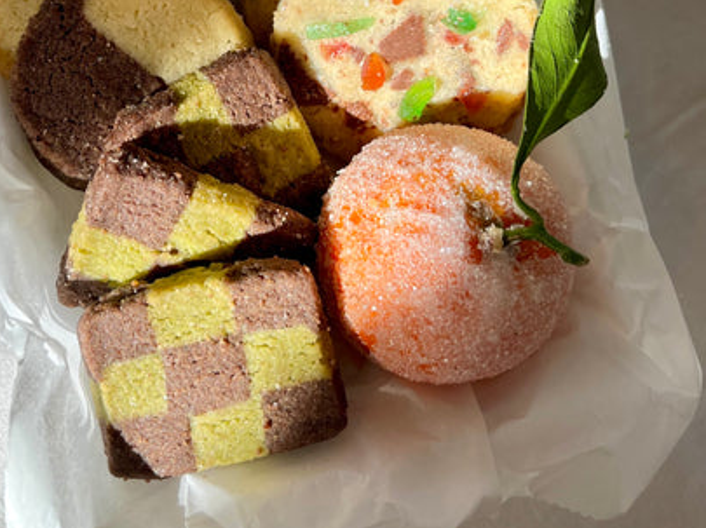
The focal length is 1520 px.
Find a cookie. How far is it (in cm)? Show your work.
Position in the image: (211, 368)
Endpoints: (96, 392), (330, 344)
Span in the image = √((330 − 96)² + (392 − 344)²) = 239 px
Actual span ≈ 4.6 cm
Distance = focal length × actual span / span in the image = 1520 × 4.6 / 239 = 29.3 cm
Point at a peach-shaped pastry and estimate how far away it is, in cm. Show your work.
Position in the image: (441, 255)
Endpoints: (380, 138), (501, 372)
Span in the image = √((501 − 380)² + (372 − 138)²) = 263 px
Actual span ≈ 5.0 cm
Distance = focal length × actual span / span in the image = 1520 × 5.0 / 263 = 28.9 cm
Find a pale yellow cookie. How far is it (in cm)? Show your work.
Position in the image: (405, 35)
Endpoints: (276, 53), (534, 18)
Span in the image = √((534 − 276)² + (53 − 18)²) = 260 px
Actual span ≈ 5.3 cm
Distance = focal length × actual span / span in the image = 1520 × 5.3 / 260 = 31.0 cm
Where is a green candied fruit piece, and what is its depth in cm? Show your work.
Position in the image: (337, 28)
Endpoints: (305, 33), (373, 21)
Span in the image = √((373 − 305)² + (33 − 21)²) = 69 px
Actual span ≈ 1.4 cm
Distance = focal length × actual span / span in the image = 1520 × 1.4 / 69 = 30.8 cm
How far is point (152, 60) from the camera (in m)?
0.312
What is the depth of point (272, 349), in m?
0.291
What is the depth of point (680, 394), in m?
0.299
